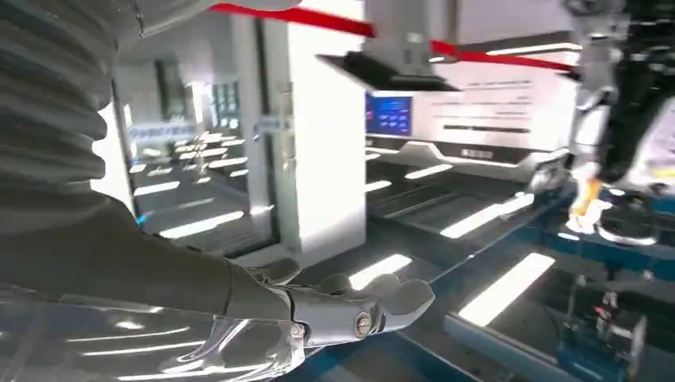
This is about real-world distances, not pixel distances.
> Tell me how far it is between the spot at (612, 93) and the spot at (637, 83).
0.117 m
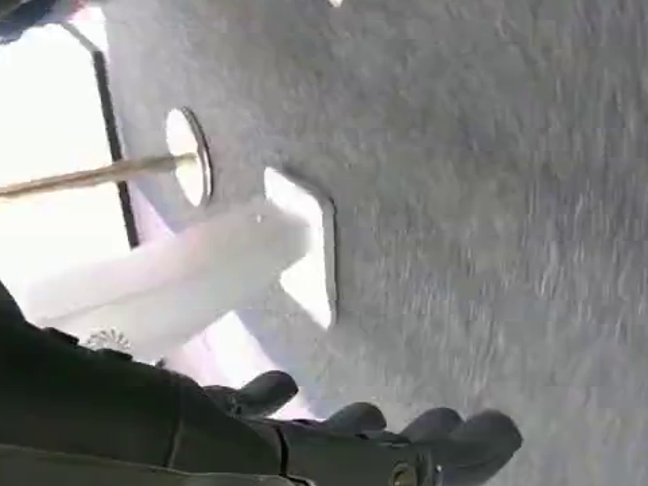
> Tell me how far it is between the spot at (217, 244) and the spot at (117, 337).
0.277 m
